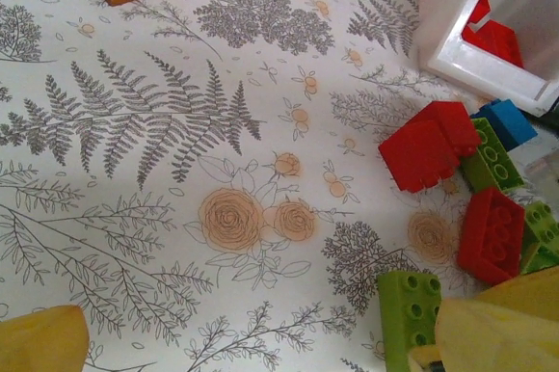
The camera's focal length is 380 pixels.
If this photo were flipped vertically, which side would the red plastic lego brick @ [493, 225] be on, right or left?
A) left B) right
B
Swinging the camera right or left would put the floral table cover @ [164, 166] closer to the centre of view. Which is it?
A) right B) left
B
